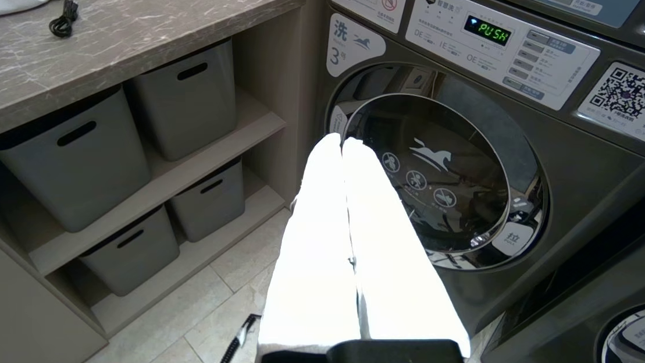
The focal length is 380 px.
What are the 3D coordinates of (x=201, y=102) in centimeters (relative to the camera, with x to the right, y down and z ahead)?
(-30.3, -19.9, 94.0)

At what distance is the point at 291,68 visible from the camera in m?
0.997

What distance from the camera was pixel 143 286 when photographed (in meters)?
1.215

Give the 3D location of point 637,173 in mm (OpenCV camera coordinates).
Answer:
(472, -12, 590)

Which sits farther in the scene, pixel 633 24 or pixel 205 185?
pixel 205 185

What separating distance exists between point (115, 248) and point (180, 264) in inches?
11.87

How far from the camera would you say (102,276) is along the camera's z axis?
3.435ft

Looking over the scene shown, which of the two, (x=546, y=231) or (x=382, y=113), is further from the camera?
(x=382, y=113)

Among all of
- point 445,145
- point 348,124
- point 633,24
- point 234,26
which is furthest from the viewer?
point 348,124

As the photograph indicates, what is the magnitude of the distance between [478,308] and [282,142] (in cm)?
75.2

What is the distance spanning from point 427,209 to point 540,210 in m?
0.263

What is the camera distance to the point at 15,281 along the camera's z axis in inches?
29.89

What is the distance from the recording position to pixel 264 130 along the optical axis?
3.732 feet

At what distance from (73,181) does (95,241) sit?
0.178 meters

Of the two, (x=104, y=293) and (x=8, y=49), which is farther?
(x=104, y=293)

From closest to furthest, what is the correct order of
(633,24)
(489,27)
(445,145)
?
(633,24) < (489,27) < (445,145)

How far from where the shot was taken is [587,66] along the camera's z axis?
53.6 centimetres

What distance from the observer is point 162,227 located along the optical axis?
1.109 meters

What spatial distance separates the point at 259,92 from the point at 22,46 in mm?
652

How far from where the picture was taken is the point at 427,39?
66.8cm

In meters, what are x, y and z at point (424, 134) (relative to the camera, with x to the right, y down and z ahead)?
(0.216, -0.101, 0.824)

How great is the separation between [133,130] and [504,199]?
79.1cm

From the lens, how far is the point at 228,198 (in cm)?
127.4
